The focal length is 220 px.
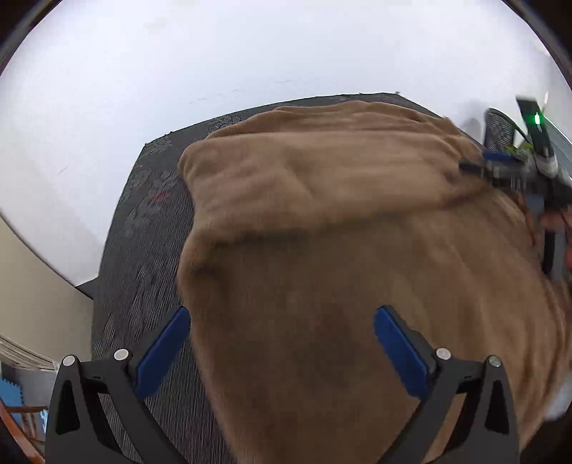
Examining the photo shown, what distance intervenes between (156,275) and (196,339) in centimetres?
9.6

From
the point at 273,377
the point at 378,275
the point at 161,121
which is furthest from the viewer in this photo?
the point at 161,121

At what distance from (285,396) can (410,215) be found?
202mm

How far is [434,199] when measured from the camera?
0.203 metres

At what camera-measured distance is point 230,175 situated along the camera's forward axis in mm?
222

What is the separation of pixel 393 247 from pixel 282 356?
132 millimetres

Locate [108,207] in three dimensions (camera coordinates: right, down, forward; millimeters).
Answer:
(-545, -106, 527)

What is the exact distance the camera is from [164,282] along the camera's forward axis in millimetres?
196

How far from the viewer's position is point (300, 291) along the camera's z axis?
0.165 metres

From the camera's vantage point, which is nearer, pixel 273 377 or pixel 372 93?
pixel 273 377

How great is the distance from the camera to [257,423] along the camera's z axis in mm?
107

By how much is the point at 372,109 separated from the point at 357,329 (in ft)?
1.390

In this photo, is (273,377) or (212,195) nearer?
(273,377)

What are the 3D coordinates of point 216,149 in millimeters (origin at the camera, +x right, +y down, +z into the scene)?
(-84, -117, 254)

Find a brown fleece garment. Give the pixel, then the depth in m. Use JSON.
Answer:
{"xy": [321, 221], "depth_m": 0.192}

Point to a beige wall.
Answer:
(32, 285)

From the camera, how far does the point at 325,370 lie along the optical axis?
5.03 inches

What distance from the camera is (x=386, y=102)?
478mm

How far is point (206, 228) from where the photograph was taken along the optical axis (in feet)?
0.599

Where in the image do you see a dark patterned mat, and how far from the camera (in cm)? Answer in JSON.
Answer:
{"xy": [142, 250], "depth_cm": 22.5}
